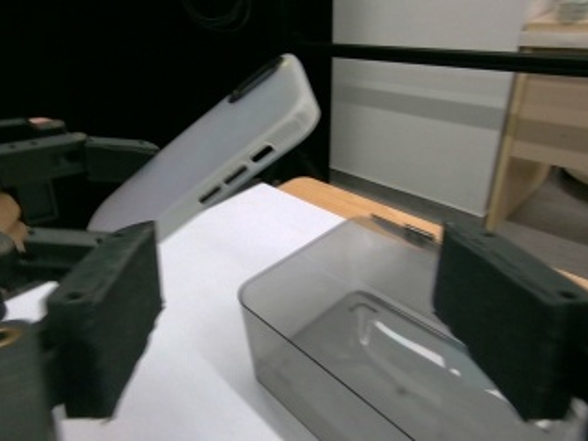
I want to know how far the box at (351, 339) is from the camera. Round it. Tell me briefly.
Around 16 inches.

Please give distance of the case at (214, 173) from the box at (351, 339). Round it. Tell me briefly.
Looks like 12 inches.

how far between the spot at (125, 250) and the spot at (416, 407)
Round it. Tell me briefly.
Around 13 inches, point to point.

I want the depth gap: how far behind the spot at (416, 407) is the spot at (316, 287)? Round it. Tell me briefly.
3 inches behind.

Give me the depth of the spot at (423, 386). Round it. Answer in a sentence.
The camera is 14 inches from the spot at (423, 386).

camera to the spot at (574, 265) distance pls
Round it. Tell me briefly.
Estimated at 55 inches.

